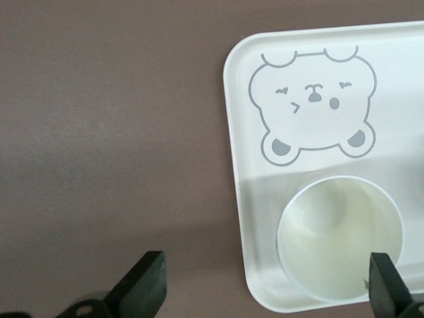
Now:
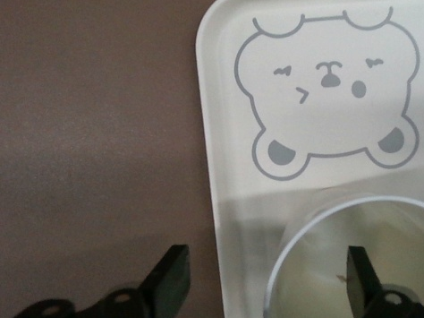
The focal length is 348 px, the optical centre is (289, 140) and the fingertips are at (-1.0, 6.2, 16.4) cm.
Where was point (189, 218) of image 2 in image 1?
[217, 191]
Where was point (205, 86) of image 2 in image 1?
[229, 101]
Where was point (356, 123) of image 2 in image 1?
[332, 126]
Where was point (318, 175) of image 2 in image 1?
[306, 162]
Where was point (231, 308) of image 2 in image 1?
[247, 252]
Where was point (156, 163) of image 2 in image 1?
[194, 154]
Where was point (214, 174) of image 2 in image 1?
[236, 162]
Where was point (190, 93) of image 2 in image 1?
[217, 106]
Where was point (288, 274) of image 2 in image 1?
[287, 227]
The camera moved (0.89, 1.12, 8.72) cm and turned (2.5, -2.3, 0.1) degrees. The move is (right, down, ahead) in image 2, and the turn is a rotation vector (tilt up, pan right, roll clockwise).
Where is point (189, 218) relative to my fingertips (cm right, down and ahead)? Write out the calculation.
In image 1: (217, 191)
Lens distortion: small
With the camera's turn undone = (217, 191) rotated by (-2.5, 2.3, -0.1) degrees = (231, 206)
Shift in x = 231 - 189 = 42 px
Pixels from centre = 231 - 289 = -58 px
Depth = (focal length × move right - pixels from centre × move ahead) / shift = (348 × 0.89 - (-58) × 8.72) / 42 = (309.72 - (-505.76)) / 42 = 815.48 / 42 = 19.4 cm
Right of the camera = (x - centre x) × depth / focal length = (189 - 289) × 19.4 / 348 = -5.6 cm
Down from the camera = (y - centre y) × depth / focal length = (218 - 140) × 19.4 / 348 = 4.3 cm
Offset = (right, down, depth) - fingertips = (-5.6, 4.3, 19.4) - (-1.0, 6.2, 16.4) = (-4.6, -1.9, 3.0) cm
Would closing now pinch that exact spot? no
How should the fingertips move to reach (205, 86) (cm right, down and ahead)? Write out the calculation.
In image 1: (229, 101)
Lens distortion: small
With the camera's turn undone = (229, 101) rotated by (-2.5, 2.3, -0.1) degrees = (243, 117)
Shift in x = 243 - 205 = 38 px
Pixels from centre = 243 - 289 = -46 px
Depth = (focal length × move right - pixels from centre × move ahead) / shift = (348 × 0.89 - (-46) × 8.72) / 38 = (309.72 - (-401.12)) / 38 = 710.84 / 38 = 18.7 cm
Right of the camera = (x - centre x) × depth / focal length = (205 - 289) × 18.7 / 348 = -4.5 cm
Down from the camera = (y - centre y) × depth / focal length = (86 - 140) × 18.7 / 348 = -2.9 cm
Offset = (right, down, depth) - fingertips = (-4.5, -2.9, 18.7) - (-1.0, 6.2, 16.4) = (-3.5, -9.1, 2.3) cm
Would closing now pinch that exact spot? no
